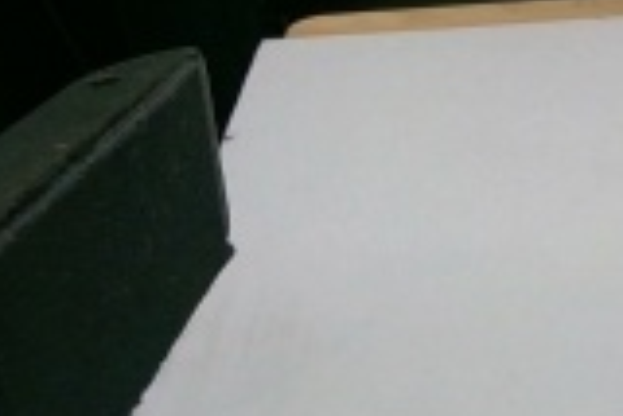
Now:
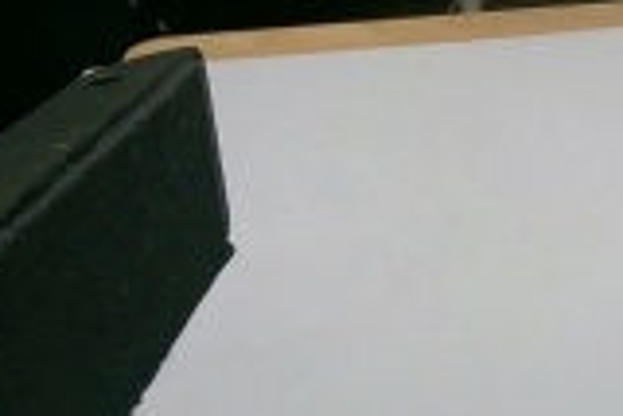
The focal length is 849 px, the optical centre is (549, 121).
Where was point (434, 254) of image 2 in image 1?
[583, 199]
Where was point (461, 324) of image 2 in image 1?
[613, 256]
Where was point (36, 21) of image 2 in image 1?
[177, 11]
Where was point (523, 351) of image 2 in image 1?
out of view
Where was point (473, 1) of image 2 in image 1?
out of view
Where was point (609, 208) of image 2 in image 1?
out of view
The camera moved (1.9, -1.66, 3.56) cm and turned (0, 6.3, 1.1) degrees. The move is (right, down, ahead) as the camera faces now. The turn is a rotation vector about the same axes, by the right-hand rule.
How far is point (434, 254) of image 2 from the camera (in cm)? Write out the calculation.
Same point in image 1: (583, 199)
Lens distortion: small
Without the rotation = (583, 199) rotated by (0, -6.3, -1.1) degrees = (491, 199)
Disparity in x = 491 - 434 = 57 px
Pixels from centre = 491 - 549 = -58 px
Depth = (focal length * move right - pixels from centre * move ahead) / disparity = (849 * 1.9 - (-58) * 3.56) / 57 = (1613.1 - (-206.48)) / 57 = 1819.58 / 57 = 31.9 cm
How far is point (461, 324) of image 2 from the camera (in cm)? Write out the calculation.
Same point in image 1: (613, 256)
Lens distortion: small
Without the rotation = (613, 256) rotated by (0, -6.3, -1.1) degrees = (522, 255)
Disparity in y = 255 - 324 = -69 px
Pixels from centre = 255 - 121 = 134 px
Depth = (focal length * move down - pixels from centre * move ahead) / disparity = (849 * (-1.66) - 134 * 3.56) / (-69) = (-1409.34 - 477.04) / (-69) = -1886.38 / (-69) = 27.3 cm
